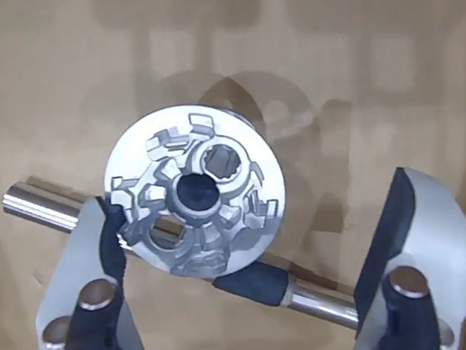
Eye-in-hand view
Determine the physical width of the metal disc. [meters] 0.051 m.
how far away is the rod at column 313, row 301 from the metal disc at column 195, row 197
[meters] 0.091 m.
How far does the rod lie from the point of view of this shot? [meters] 0.183 m.
